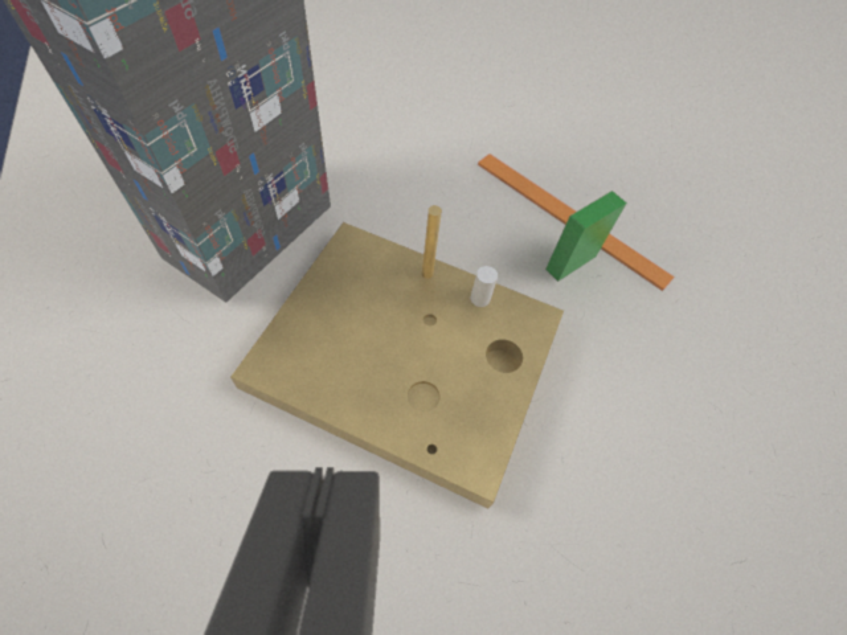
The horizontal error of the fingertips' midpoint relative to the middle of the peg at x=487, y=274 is 18.4 cm.
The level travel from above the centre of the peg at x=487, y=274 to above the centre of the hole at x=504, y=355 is 4.6 cm.
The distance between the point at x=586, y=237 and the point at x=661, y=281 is 8.4 cm.
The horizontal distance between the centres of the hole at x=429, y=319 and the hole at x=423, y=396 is 5.5 cm.
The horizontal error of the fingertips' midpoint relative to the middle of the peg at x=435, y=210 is 19.1 cm.
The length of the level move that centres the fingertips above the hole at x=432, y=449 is 7.3 cm.
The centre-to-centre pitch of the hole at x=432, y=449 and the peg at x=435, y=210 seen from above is 12.6 cm.
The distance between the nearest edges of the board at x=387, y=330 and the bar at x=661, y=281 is 8.2 cm.
